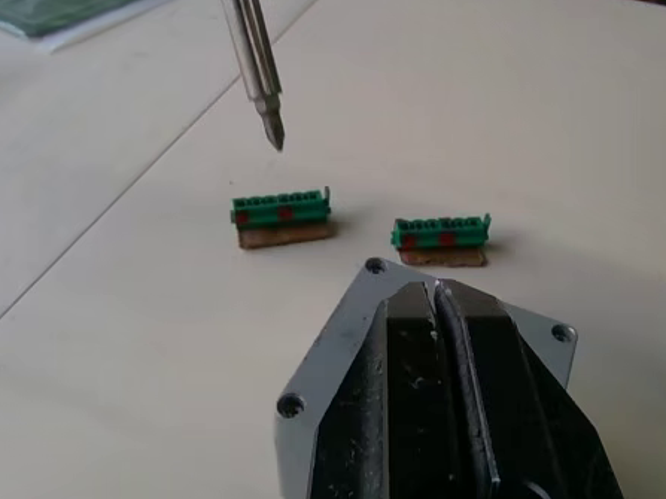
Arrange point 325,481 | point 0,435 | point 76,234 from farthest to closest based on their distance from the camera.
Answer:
1. point 76,234
2. point 0,435
3. point 325,481

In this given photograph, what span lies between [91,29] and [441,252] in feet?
1.016

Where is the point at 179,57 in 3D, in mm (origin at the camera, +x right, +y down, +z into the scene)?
(-106, -133, 414)

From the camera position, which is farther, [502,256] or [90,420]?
[502,256]

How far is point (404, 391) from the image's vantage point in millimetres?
65

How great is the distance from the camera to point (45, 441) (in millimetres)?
216

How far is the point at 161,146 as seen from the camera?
13.40 inches

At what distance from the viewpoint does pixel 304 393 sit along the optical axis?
6.71 inches

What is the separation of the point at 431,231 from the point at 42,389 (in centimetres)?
17.8

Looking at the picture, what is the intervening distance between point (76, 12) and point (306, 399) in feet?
1.275

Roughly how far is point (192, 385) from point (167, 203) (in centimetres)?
11.0

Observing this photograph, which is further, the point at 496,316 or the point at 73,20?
the point at 73,20

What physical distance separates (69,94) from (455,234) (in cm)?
25.4

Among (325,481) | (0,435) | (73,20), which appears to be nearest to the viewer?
(325,481)

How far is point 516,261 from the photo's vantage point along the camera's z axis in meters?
0.291

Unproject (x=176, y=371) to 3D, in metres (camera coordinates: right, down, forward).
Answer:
(-0.062, 0.049, 0.238)

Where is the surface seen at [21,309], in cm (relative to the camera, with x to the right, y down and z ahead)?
(-13.2, 2.5, 25.6)

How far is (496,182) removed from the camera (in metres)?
0.334

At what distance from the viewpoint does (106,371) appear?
0.779ft

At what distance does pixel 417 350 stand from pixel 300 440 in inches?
4.27

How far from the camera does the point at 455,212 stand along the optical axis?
31.4cm

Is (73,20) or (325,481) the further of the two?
(73,20)

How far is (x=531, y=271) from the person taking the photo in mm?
286
